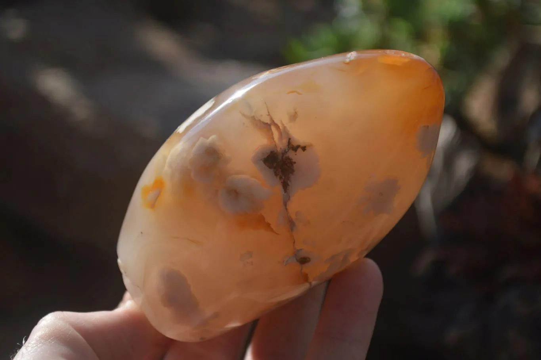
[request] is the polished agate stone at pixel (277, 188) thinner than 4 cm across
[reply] no
